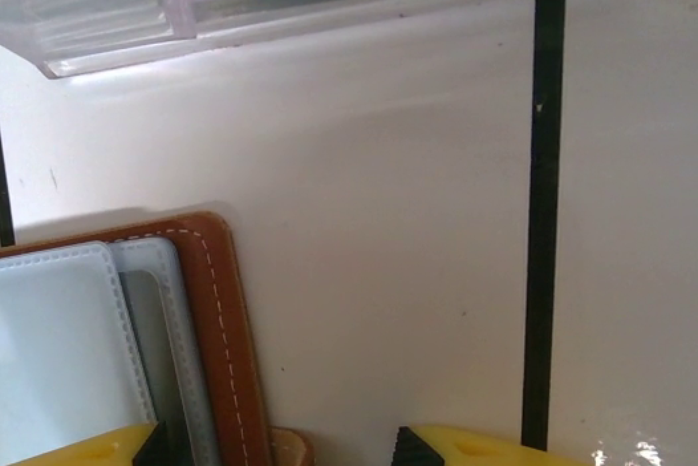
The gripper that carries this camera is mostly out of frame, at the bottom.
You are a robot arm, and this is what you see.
How far ahead of the fingertips is the card holder near (228, 331), measured along the gripper's pointing direction?
Answer: 9 mm
I need to center on the card holder near (228, 331). Shift left or right?
Answer: left
